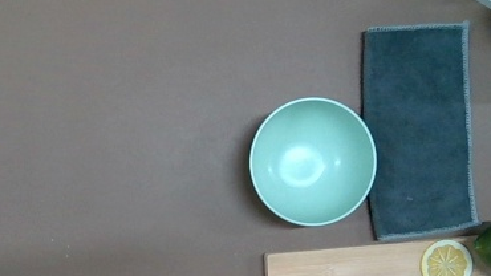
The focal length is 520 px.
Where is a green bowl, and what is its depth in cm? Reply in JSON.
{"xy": [315, 159], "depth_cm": 57.5}
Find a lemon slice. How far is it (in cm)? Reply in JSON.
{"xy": [447, 262], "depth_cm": 57.9}
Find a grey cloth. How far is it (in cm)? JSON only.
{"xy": [414, 65], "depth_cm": 57.9}
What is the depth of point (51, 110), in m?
0.577
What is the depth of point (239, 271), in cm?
58.9
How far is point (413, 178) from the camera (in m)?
0.585
